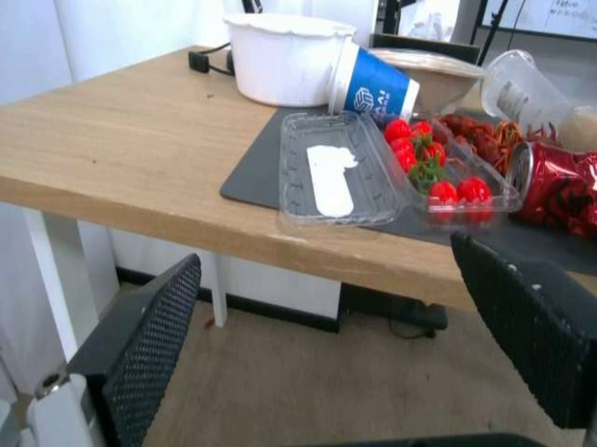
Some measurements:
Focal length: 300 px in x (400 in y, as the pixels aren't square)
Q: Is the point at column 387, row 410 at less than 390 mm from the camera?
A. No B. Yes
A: A
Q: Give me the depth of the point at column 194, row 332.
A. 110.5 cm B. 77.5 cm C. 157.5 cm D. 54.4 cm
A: A
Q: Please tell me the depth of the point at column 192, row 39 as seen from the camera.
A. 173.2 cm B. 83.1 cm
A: B
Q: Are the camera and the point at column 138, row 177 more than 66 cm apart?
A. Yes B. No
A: B
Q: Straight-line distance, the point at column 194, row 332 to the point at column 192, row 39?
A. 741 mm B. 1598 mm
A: A
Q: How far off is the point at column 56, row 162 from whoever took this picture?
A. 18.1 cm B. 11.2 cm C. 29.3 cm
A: C
